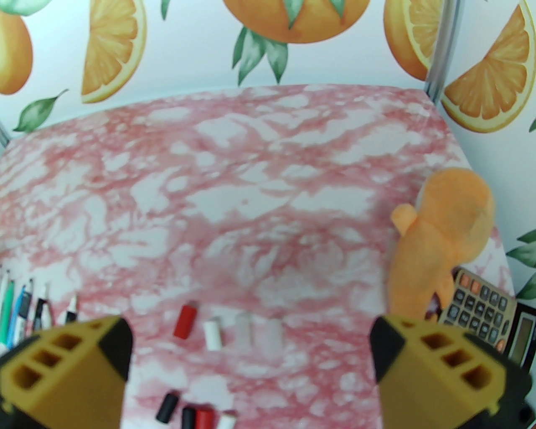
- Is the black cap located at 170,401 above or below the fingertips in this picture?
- The black cap located at 170,401 appears below the fingertips in the picture.
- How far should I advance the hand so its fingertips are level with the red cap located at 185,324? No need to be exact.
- About 121 millimeters along the axis.
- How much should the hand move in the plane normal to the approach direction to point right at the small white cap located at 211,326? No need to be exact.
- To line the gripper up with the small white cap located at 211,326 in its own frame, it should move 43 millimeters to the left and 148 millimeters down.
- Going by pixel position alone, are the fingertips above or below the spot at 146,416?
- In the picture, the fingertips are above the spot at 146,416.
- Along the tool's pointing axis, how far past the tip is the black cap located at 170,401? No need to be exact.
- Something like 43 millimeters.
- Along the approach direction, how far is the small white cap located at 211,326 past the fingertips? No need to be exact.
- Something like 118 millimeters.
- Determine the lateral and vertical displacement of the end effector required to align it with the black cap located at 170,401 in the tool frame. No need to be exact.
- 85 millimeters to the left and 195 millimeters down in the tool frame.
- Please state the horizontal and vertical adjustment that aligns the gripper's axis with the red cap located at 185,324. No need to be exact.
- The in-plane displacement from the gripper axis to the red cap located at 185,324 amounts to 71 millimeters to the left and 150 millimeters down.
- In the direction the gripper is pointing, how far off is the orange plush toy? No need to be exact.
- 133 millimeters forward.
